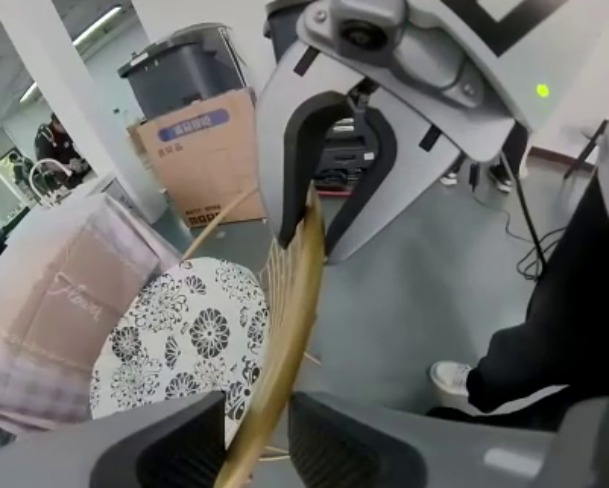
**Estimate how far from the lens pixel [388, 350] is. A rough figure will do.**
around 0.76 meters

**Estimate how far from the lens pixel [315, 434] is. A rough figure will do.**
around 0.07 meters

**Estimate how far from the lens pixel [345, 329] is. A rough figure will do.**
around 0.84 meters

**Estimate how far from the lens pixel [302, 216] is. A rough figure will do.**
around 0.15 meters

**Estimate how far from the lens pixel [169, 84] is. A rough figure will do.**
around 0.99 meters

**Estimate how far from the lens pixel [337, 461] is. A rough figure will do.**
around 0.05 meters

